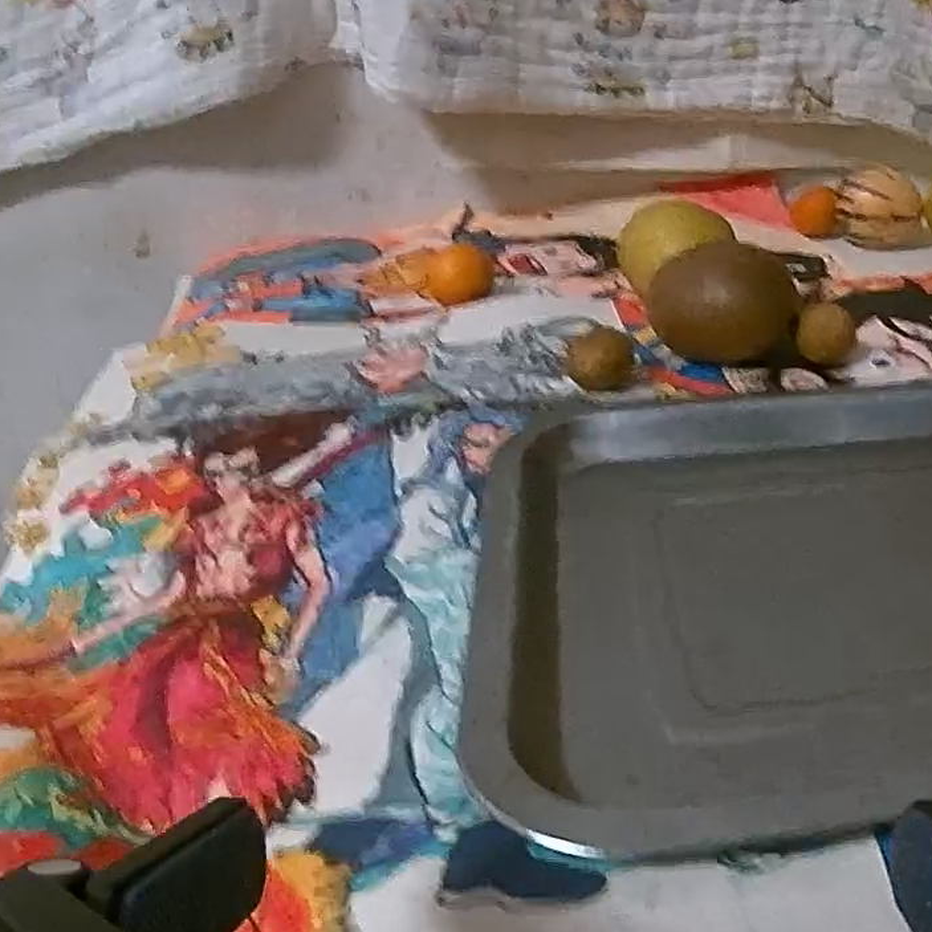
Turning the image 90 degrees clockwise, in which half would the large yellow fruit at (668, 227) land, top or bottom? bottom
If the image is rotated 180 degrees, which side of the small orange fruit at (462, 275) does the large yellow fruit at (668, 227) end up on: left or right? left
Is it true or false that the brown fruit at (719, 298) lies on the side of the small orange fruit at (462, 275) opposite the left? true
